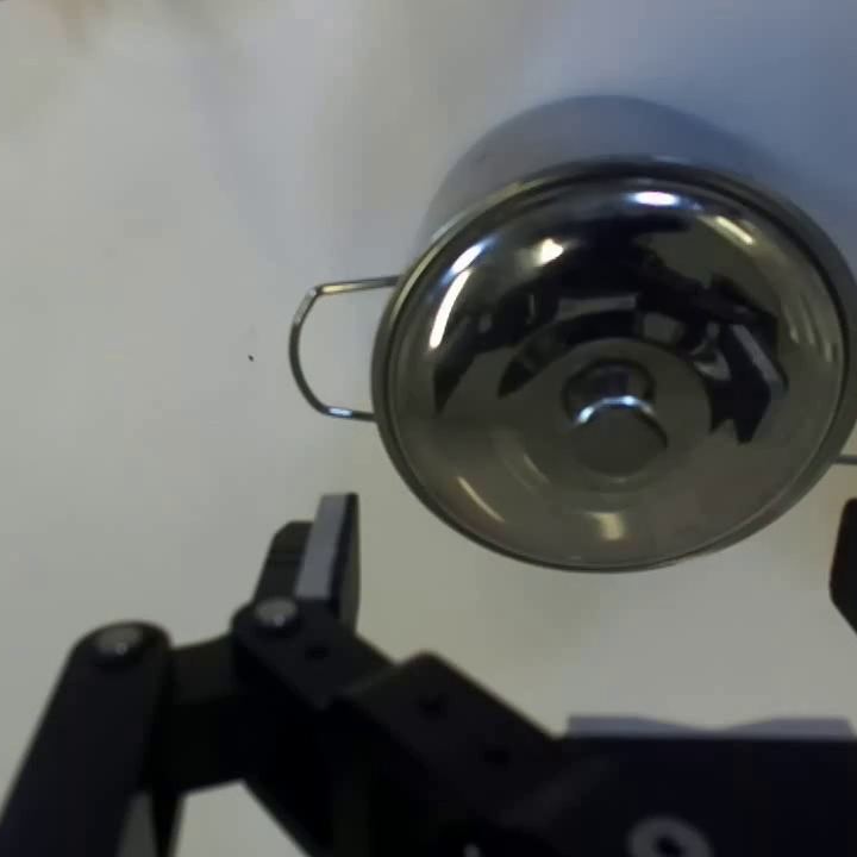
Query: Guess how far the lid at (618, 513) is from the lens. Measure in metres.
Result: about 0.18 m
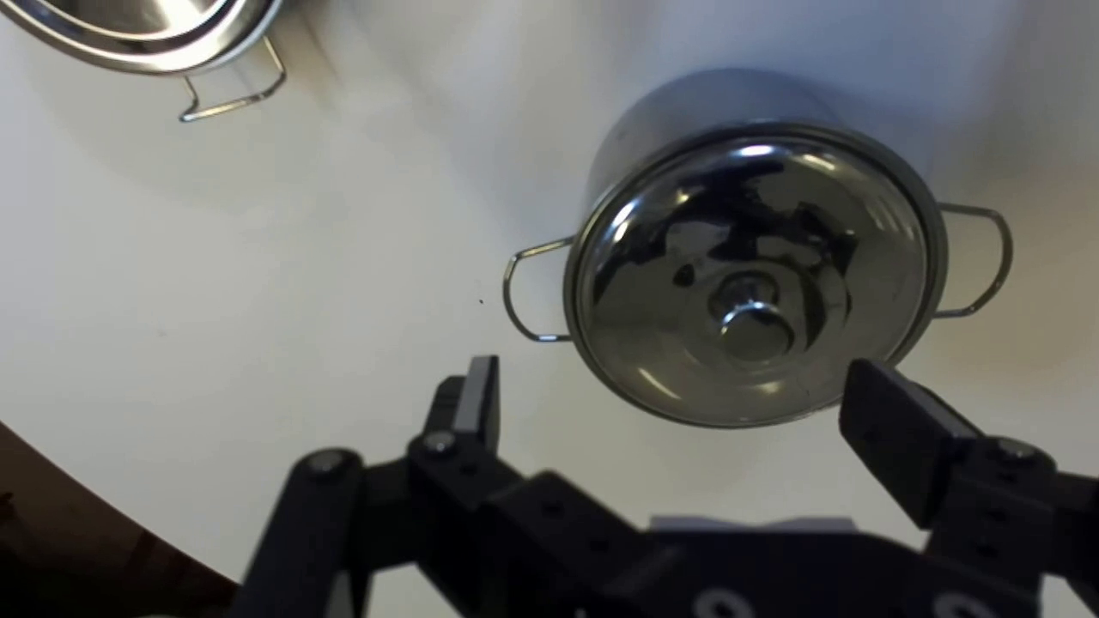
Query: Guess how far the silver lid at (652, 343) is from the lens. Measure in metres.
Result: about 0.17 m
